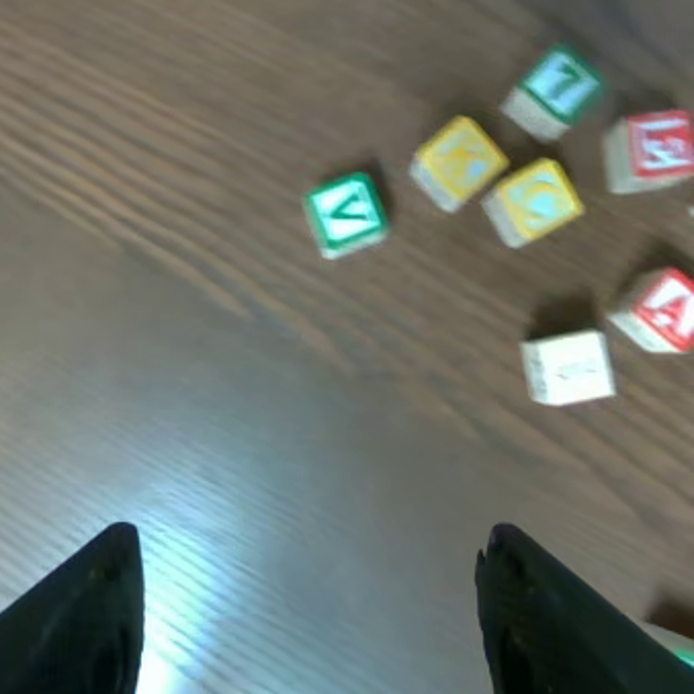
What's the yellow-faced cube near (x=531, y=205)'s width?
A: 12.1 cm
B: 2.2 cm
C: 6.9 cm
D: 3.9 cm
D: 3.9 cm
Verify: width of the green-marked cube near (x=344, y=207) > 5 cm?
A: Yes
B: No
B: No
Say the depth of the green-marked cube near (x=344, y=207).
A: 31.4 cm
B: 55.5 cm
C: 17.8 cm
D: 10.1 cm
A: 31.4 cm
Estimate depth: the yellow-faced cube near (x=531, y=205).
A: 87.6 cm
B: 52.3 cm
C: 31.2 cm
D: 147.0 cm
C: 31.2 cm
